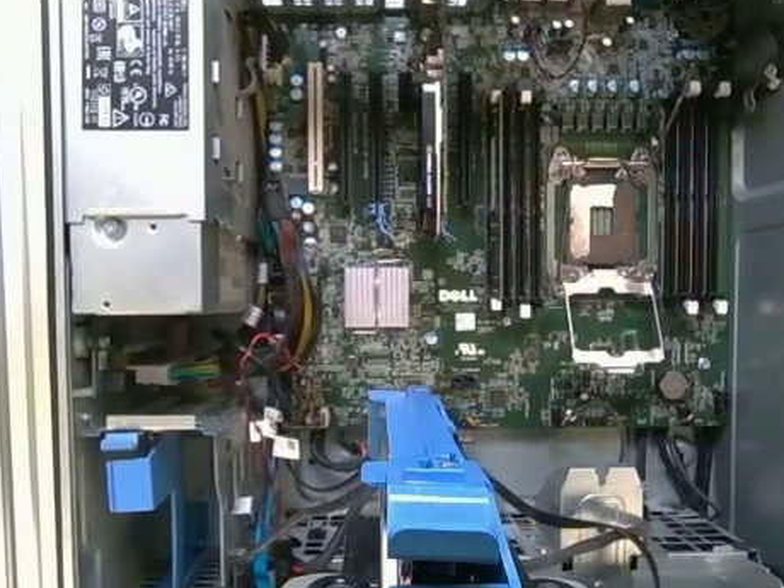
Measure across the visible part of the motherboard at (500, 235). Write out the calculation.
True size ≈ 28.8 cm
Endpoints: (495, 9), (505, 425)
Apparent size = √((505 − 495)² + (425 − 9)²) = 416 px
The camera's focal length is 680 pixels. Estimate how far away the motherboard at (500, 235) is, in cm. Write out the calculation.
Distance from the camera = focal length × true size / apparent size = 680 × 28.8 / 416 = 47.1 cm
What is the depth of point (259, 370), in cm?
40.5
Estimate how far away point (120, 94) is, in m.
0.317
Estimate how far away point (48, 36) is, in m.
0.313
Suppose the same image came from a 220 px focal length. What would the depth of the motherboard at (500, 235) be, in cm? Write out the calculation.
Distance from the camera = focal length × true size / apparent size = 220 × 28.8 / 416 = 15.2 cm
